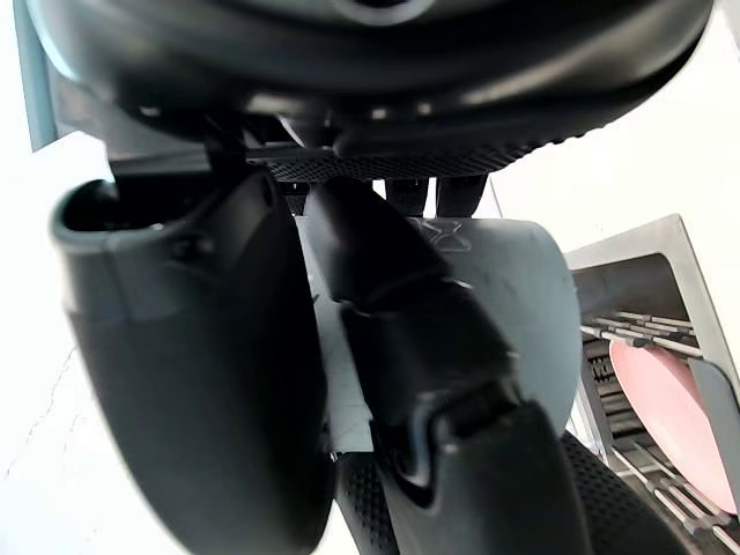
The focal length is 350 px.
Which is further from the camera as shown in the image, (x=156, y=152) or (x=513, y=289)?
(x=513, y=289)

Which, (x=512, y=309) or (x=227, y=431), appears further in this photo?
(x=512, y=309)

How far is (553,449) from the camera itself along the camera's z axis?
2.06 inches

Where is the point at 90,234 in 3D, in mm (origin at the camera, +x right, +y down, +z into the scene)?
(-37, -6, 45)

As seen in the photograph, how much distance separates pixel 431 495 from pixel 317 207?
0.186 feet

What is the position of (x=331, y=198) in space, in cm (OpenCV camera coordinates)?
(-0.9, -1.8, 7.2)

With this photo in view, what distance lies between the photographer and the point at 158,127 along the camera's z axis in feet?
0.157

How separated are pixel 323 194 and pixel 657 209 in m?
0.281

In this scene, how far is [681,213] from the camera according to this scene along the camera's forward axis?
8.95 inches

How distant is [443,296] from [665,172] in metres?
0.265

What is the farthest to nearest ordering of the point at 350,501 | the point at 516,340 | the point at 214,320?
the point at 350,501 → the point at 516,340 → the point at 214,320

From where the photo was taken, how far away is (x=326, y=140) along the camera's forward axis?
56 mm

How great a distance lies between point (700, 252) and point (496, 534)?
0.855ft

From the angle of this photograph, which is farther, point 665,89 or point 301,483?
point 665,89

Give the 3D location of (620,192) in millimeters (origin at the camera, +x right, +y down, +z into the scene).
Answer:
(205, -77, 293)

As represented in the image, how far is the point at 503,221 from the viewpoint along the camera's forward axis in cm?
9.3

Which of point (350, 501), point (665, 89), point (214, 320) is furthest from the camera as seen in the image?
point (665, 89)

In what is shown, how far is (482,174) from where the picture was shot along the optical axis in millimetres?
89

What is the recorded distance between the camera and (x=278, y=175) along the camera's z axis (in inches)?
3.13

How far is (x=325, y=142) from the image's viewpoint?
0.057 metres

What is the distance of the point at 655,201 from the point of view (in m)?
0.252

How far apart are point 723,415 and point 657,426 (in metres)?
0.249

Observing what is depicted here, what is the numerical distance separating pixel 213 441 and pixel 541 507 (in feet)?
0.158
